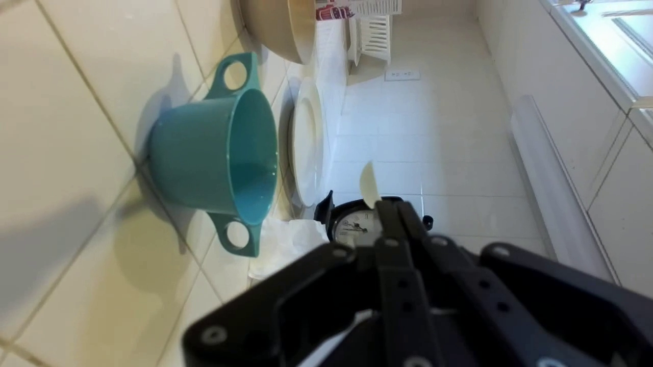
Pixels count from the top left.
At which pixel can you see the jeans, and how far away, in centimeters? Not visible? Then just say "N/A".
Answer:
N/A
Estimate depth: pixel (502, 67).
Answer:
115.6cm.
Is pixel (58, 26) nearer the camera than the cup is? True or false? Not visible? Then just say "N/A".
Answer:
True.
